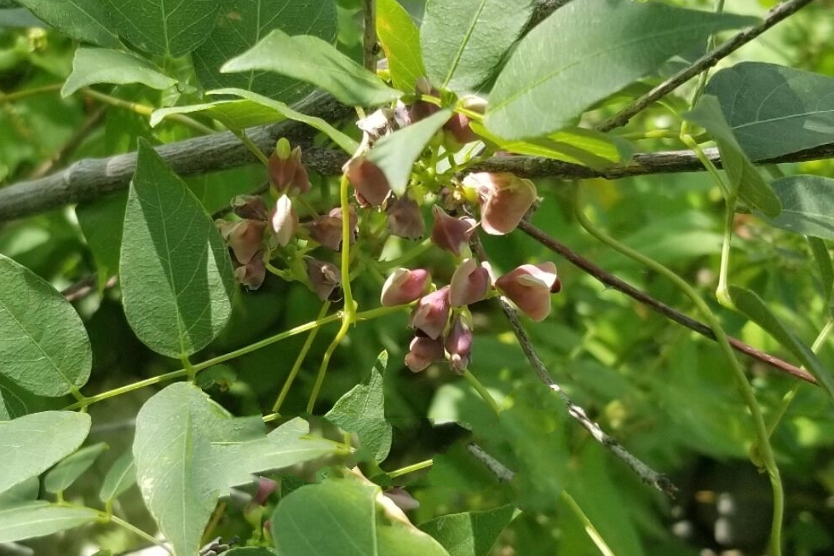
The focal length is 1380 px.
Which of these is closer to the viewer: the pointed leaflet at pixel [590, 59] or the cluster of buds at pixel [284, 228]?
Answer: The pointed leaflet.
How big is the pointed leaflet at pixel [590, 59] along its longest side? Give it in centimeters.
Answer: 4.8 cm.
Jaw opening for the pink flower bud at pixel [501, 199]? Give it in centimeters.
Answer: 1.2 cm.
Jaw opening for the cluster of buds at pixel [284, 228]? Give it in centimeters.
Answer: 2.8 cm.
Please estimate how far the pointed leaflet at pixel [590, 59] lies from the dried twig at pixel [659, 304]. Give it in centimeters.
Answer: 9.5 cm.
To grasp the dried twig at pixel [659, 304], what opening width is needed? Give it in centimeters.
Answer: 0.2 cm.
